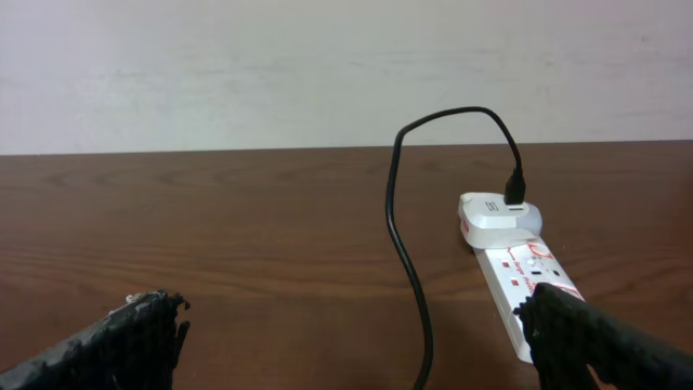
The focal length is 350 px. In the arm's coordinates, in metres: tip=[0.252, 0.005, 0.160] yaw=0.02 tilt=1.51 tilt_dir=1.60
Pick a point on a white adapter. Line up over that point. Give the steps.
White adapter: pixel (501, 228)
Where the gripper would land: below the image
Gap right in the image ≈ 0.139 m
Gap up in the image ≈ 0.207 m
Image right, in the arm's axes = (cos(yaw), sin(yaw)) = (cos(0.02), sin(0.02)) = (1.000, 0.020)
Image up, in the arm's axes = (-sin(yaw), cos(yaw)) = (-0.020, 1.000)
Move = gap right * image right + gap up * image up = 0.139 * (1.000, 0.020) + 0.207 * (-0.020, 1.000) = (0.135, 0.210) m
New position = tip + move = (0.252, 0.005) + (0.135, 0.210) = (0.387, 0.215) m
Length of the move = sqrt(0.135^2 + 0.210^2) = 0.250 m
Lined up before the move (within 0.02 m)? 0.250 >= 0.02, so no
